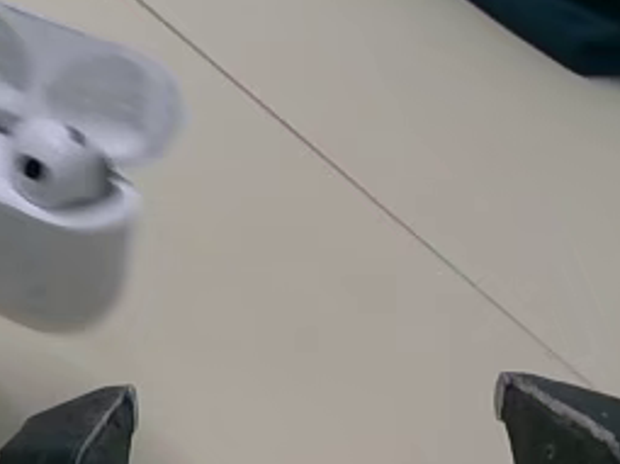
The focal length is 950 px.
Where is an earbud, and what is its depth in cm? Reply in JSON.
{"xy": [59, 168], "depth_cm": 14.9}
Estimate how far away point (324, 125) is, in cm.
42.3
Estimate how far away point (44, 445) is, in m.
0.079
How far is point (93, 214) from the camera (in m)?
0.156
